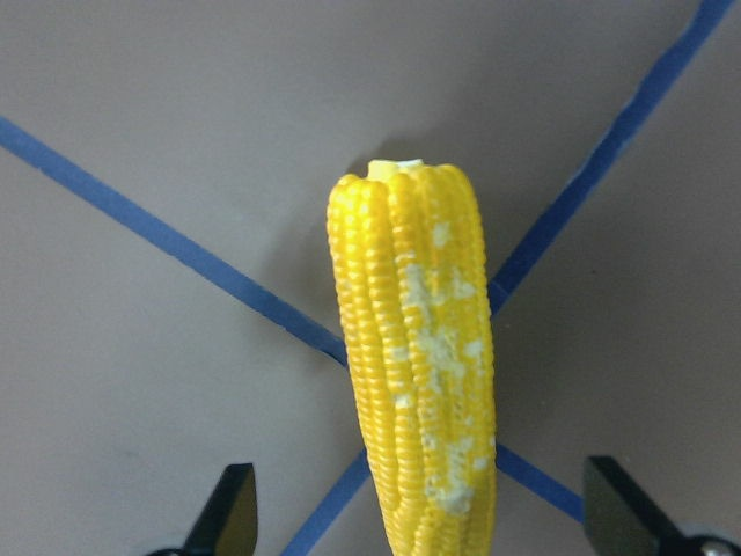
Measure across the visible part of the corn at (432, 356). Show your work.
Actual size ≈ 4.9 cm
Endpoints: (349, 366), (492, 350)
Apparent size = √((492 − 349)² + (366 − 350)²) = 144 px
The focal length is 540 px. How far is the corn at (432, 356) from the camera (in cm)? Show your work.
Depth = focal length × actual size / apparent size = 540 × 4.9 / 144 = 18.4 cm
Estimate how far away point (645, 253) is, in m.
0.220
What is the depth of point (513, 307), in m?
0.224
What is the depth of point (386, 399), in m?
0.182
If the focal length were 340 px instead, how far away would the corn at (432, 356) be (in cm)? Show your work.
Depth = focal length × actual size / apparent size = 340 × 4.9 / 144 = 11.6 cm
